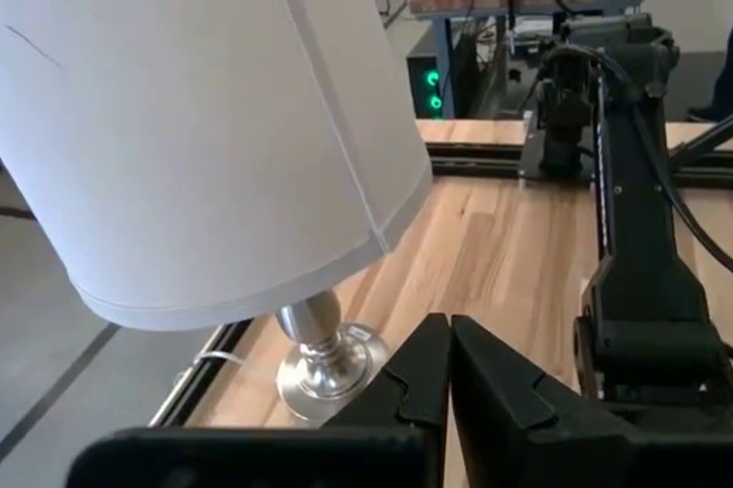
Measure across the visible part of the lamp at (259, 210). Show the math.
Real size ≈ 21.0 cm
Opposite edges: (33, 210), (418, 210)
Size in the image = 418 − 33 = 385 px
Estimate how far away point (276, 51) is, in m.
0.21
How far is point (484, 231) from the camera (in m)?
0.69
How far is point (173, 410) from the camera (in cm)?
52.9
